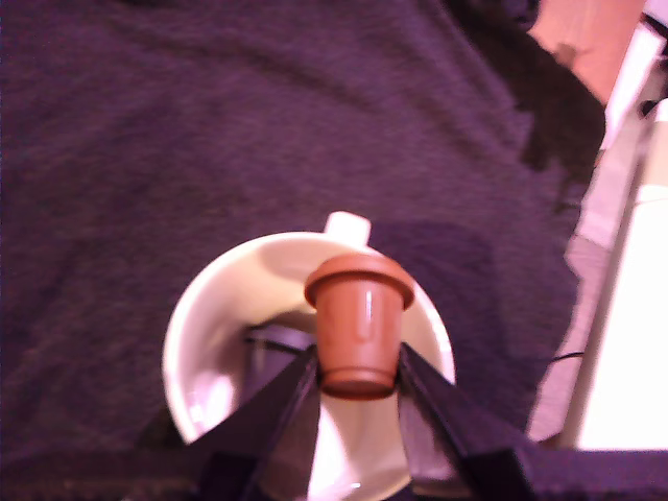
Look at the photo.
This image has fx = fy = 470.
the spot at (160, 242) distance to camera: 0.22 meters
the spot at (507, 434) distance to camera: 0.08 meters
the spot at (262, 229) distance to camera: 0.24 meters
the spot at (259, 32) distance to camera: 0.31 meters
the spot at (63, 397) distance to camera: 0.18 meters
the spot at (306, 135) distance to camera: 0.28 meters
